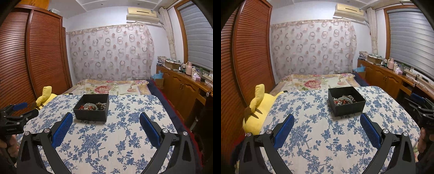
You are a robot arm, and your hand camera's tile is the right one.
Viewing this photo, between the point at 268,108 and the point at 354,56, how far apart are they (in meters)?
2.374

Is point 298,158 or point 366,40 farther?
point 366,40

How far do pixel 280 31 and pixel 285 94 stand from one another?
6.872 ft

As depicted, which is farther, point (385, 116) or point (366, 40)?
point (366, 40)

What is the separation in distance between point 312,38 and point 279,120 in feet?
6.757

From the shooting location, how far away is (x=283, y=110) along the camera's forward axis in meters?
0.323

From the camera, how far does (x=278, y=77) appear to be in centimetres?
202.4

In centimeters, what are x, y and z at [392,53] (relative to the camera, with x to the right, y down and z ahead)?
(157.1, -91.2, 136.4)

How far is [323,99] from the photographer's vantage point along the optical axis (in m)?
0.402

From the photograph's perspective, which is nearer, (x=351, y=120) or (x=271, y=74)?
(x=351, y=120)

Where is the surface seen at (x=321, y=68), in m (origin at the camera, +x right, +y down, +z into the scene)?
(-0.155, -0.611, 2.166)

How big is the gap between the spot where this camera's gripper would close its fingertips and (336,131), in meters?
0.154

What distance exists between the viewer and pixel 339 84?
3.973ft

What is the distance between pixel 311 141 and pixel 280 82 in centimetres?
129.6

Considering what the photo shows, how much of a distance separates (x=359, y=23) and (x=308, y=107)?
2639 millimetres

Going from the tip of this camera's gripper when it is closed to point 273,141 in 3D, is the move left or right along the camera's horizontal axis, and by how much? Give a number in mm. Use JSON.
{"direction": "left", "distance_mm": 50}

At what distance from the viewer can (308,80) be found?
1.330 meters

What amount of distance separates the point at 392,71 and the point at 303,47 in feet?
6.937

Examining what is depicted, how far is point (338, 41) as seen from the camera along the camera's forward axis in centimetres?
187.2

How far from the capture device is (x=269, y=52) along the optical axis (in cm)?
91.8

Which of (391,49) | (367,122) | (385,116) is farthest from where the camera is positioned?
(391,49)

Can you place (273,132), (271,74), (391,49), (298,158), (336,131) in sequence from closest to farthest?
(273,132) → (298,158) → (336,131) → (271,74) → (391,49)

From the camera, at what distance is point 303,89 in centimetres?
104.4

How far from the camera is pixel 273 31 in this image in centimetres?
136.2

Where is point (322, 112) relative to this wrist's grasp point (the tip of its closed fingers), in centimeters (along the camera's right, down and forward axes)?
(-1.8, 5.0, 19.6)

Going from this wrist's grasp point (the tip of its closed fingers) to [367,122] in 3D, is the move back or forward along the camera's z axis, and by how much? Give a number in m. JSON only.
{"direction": "back", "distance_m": 0.047}

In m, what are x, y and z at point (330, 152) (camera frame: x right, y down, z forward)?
(0.010, 0.169, 0.181)
